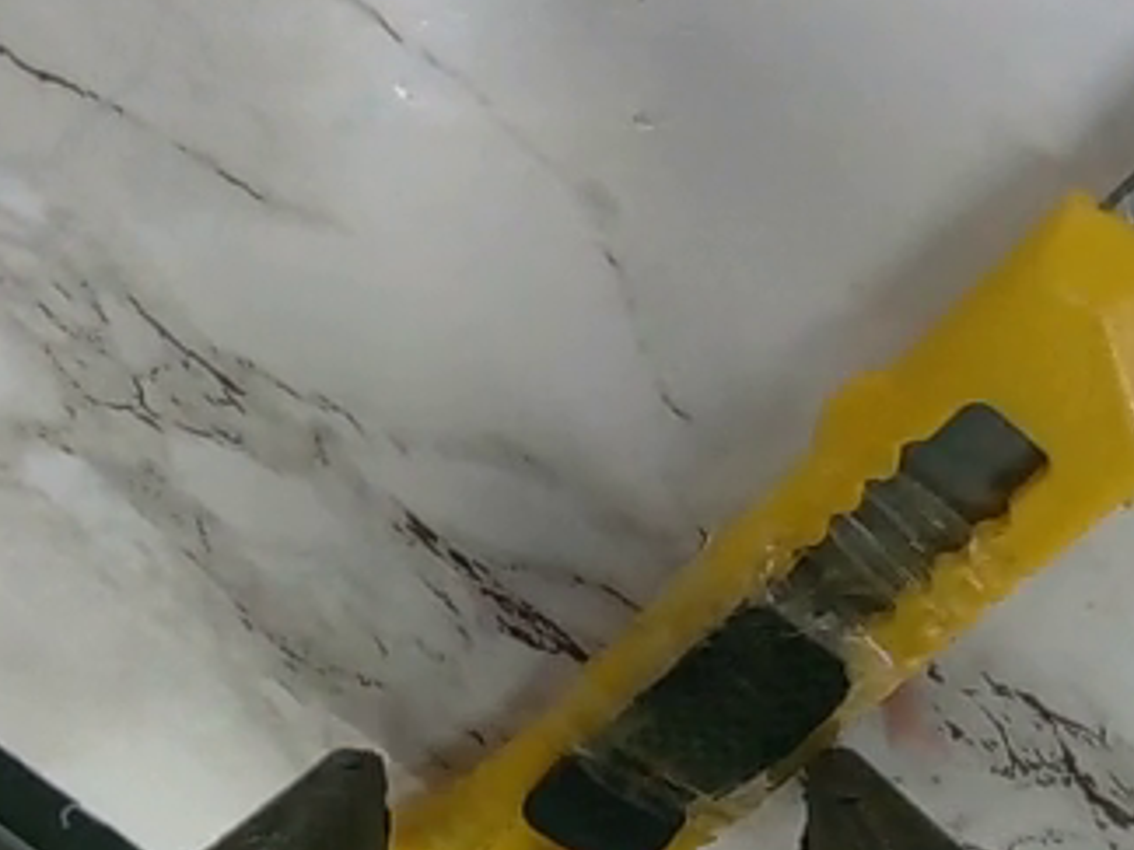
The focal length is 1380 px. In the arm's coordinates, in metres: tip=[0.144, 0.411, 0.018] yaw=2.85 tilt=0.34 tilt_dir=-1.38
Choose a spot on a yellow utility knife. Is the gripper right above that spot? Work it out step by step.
Yellow utility knife: pixel (971, 456)
Spot straight below the gripper: (593, 783)
Error right in the picture ≈ 0.035 m
Error up in the picture ≈ 0.043 m
Picture right, in the arm's axes = (cos(yaw), sin(yaw)) = (cos(2.85), sin(2.85)) = (-0.958, 0.287)
Picture up, in the arm's axes = (-sin(yaw), cos(yaw)) = (-0.287, -0.958)
Move = error right × picture right + error up × picture up = 0.035 × (-0.958, 0.287) + 0.043 × (-0.287, -0.958) = (-0.046, -0.031) m
Goal = tip + move = (0.144, 0.411) + (-0.046, -0.031) = (0.098, 0.380) m
Distance to move = √((-0.046)² + (-0.031)²) = 0.055 m
Lined up (within 0.02 m)? 0.055 ≥ 0.02, so no
